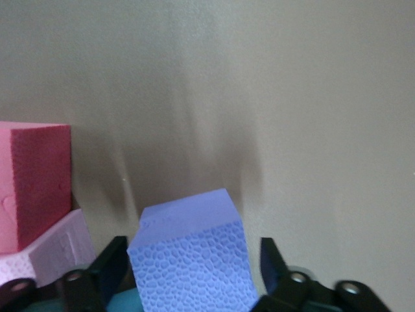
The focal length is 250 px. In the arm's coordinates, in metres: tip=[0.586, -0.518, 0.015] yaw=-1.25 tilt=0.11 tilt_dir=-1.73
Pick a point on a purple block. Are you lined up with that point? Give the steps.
Purple block: pixel (191, 261)
Where the gripper would land: (193, 253)
Gap right in the image: about -0.002 m
Gap up in the image: about 0.017 m (as if seen from straight overhead; perspective puts the point's pixel below the landing spot)
Image right, in the arm's axes = (cos(yaw), sin(yaw)) = (cos(-1.25), sin(-1.25)) = (0.315, -0.949)
Image up, in the arm's axes = (-sin(yaw), cos(yaw)) = (0.949, 0.315)
Move = gap right * image right + gap up * image up = -0.002 * (0.315, -0.949) + 0.017 * (0.949, 0.315) = (0.016, 0.007) m
Goal = tip + move = (0.586, -0.518) + (0.016, 0.007) = (0.602, -0.511) m
Length of the move = sqrt(0.016^2 + 0.007^2) = 0.017 m
Lined up (within 0.02 m)? 0.017 < 0.02, so yes
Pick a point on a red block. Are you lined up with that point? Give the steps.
Red block: pixel (32, 185)
Where the gripper would land: (193, 253)
Gap right in the image: about -0.081 m
Gap up in the image: about 0.053 m
Image right, in the arm's axes = (cos(yaw), sin(yaw)) = (cos(-1.25), sin(-1.25)) = (0.315, -0.949)
Image up, in the arm's axes = (-sin(yaw), cos(yaw)) = (0.949, 0.315)
Move = gap right * image right + gap up * image up = -0.081 * (0.315, -0.949) + 0.053 * (0.949, 0.315) = (0.025, 0.094) m
Goal = tip + move = (0.586, -0.518) + (0.025, 0.094) = (0.611, -0.424) m
Length of the move = sqrt(0.025^2 + 0.094^2) = 0.097 m
Lined up (within 0.02 m)? 0.097 >= 0.02, so no
